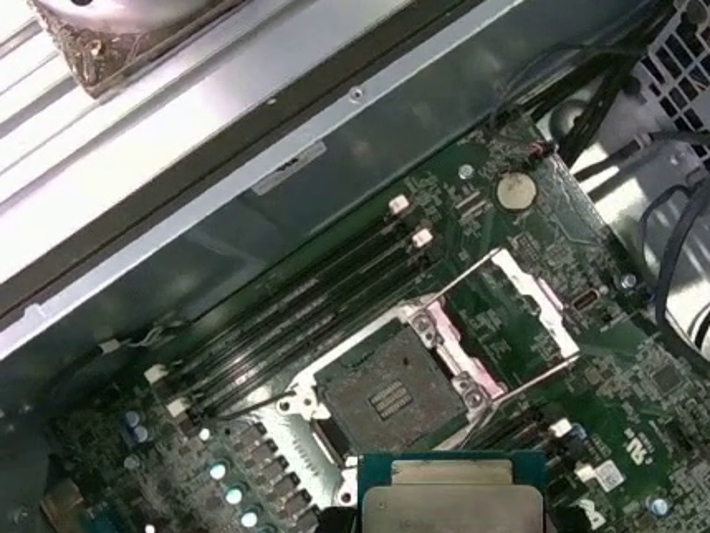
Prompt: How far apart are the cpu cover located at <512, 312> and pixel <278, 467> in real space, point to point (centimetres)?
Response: 14.1

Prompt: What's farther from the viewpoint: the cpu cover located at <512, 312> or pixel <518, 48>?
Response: cpu cover located at <512, 312>

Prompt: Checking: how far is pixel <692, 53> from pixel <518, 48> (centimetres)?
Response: 8.7

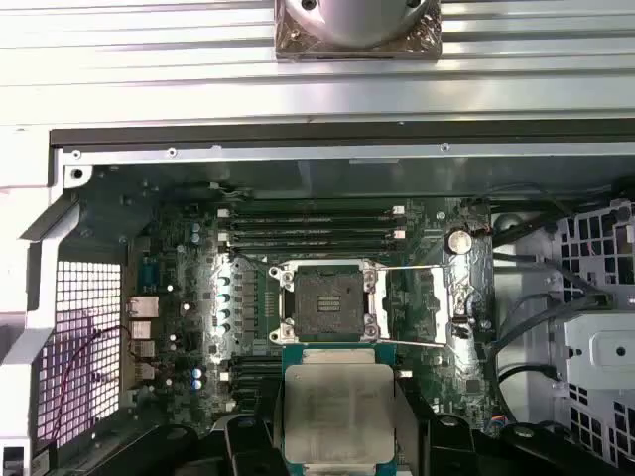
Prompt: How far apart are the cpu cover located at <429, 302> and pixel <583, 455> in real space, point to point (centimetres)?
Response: 24.4

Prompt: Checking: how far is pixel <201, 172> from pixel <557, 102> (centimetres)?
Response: 33.5

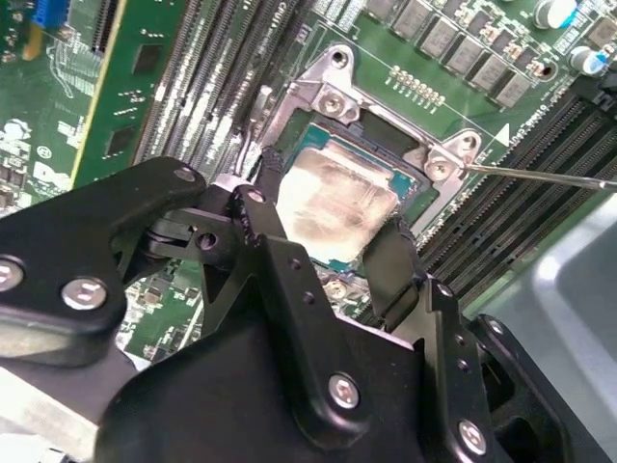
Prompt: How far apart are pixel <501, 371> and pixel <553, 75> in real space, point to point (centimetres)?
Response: 9.7

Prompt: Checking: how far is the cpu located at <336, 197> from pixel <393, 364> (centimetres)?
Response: 7.5

